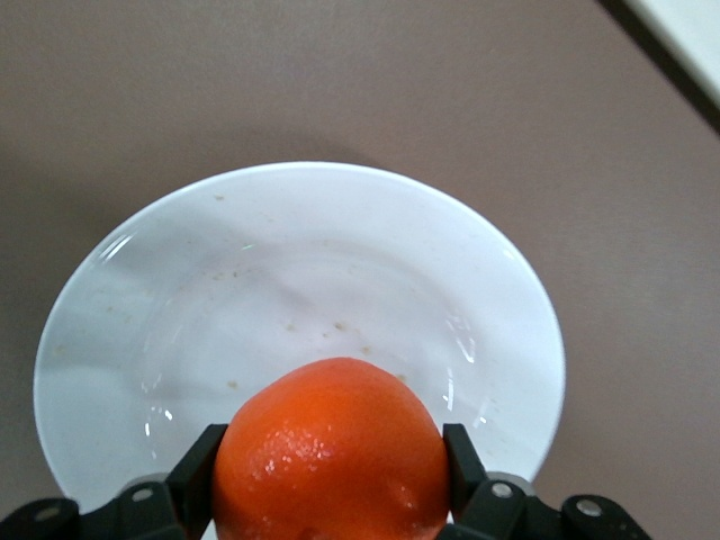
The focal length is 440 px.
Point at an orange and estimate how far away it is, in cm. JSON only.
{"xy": [333, 456], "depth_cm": 12.0}
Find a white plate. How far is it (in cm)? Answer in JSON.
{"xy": [291, 259], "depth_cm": 19.0}
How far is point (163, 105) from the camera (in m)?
0.174
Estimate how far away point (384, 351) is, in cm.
21.4
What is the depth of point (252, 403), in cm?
14.2
